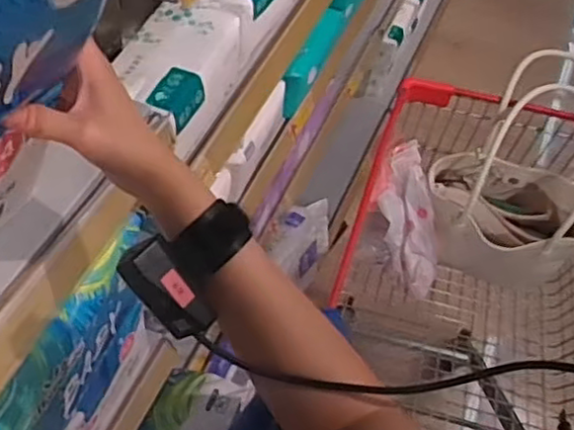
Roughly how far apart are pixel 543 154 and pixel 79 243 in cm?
79.5

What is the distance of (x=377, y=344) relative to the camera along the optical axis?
1263 mm

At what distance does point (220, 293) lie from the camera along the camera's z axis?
452mm

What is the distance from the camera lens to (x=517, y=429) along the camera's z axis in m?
1.181

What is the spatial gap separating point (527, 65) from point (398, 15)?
33.15 inches

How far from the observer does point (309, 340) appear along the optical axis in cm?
45.0

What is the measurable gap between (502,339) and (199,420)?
1.832 feet

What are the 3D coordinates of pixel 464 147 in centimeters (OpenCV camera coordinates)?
(28.7, -10.8, 112.7)

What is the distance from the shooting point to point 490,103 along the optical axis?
3.465ft

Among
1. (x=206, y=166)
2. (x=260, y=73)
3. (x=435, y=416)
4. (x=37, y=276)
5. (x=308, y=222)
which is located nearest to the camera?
(x=37, y=276)

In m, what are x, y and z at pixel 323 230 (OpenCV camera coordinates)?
(0.083, 0.038, 1.580)

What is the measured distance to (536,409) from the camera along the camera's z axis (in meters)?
1.157

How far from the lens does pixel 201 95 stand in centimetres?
72.8

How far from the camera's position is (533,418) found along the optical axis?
115.9 centimetres

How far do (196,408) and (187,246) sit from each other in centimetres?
65.1

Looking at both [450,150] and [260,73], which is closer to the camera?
[260,73]

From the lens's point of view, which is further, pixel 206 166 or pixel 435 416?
pixel 435 416

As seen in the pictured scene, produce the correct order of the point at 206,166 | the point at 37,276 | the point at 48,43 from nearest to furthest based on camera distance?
the point at 48,43, the point at 37,276, the point at 206,166

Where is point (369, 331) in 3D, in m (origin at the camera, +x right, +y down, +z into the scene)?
(0.151, 0.218, 1.270)

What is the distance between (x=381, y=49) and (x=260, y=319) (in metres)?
1.474

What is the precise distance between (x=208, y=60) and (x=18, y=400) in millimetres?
412

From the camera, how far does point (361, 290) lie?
4.082 feet
